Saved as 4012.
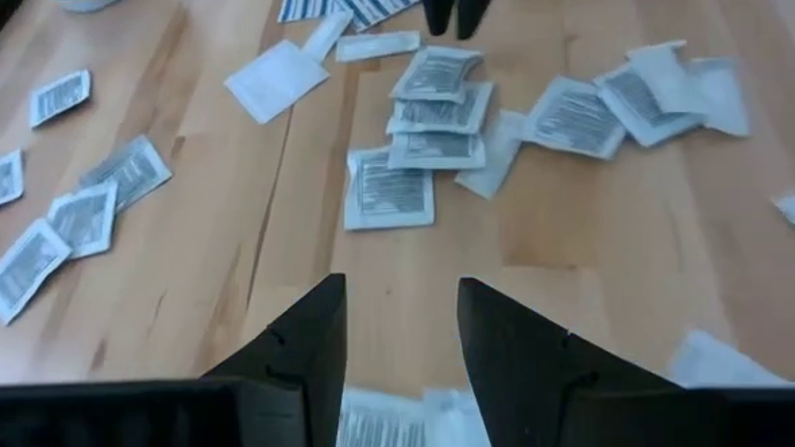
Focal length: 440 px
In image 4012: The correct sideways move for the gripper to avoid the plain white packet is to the right.
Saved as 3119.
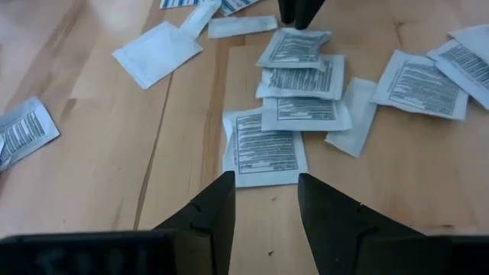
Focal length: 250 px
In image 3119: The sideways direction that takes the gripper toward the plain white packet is right.
